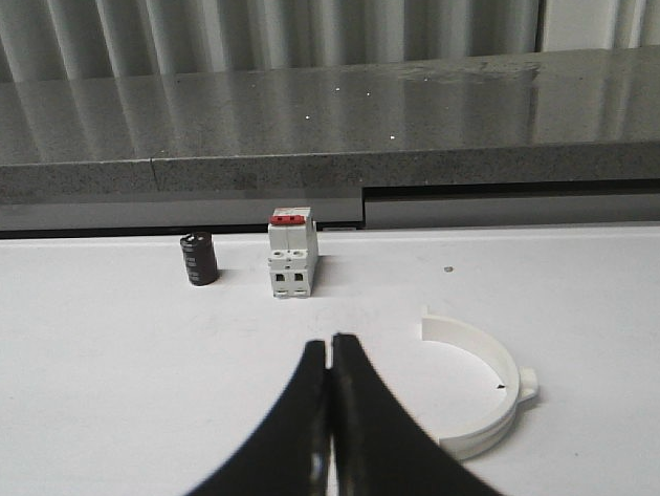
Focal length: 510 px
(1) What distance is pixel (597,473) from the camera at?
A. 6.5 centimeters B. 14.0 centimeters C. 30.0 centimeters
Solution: C. 30.0 centimeters
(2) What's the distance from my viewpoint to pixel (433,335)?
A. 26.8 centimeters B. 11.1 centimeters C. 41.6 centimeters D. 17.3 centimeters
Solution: C. 41.6 centimeters
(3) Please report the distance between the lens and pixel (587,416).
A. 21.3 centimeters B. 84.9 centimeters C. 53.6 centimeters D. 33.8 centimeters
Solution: D. 33.8 centimeters
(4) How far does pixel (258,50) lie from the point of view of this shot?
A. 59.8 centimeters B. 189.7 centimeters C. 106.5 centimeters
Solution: C. 106.5 centimeters
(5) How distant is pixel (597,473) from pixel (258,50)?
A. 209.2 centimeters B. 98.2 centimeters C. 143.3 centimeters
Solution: B. 98.2 centimeters
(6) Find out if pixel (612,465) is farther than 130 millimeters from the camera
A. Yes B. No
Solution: A. Yes
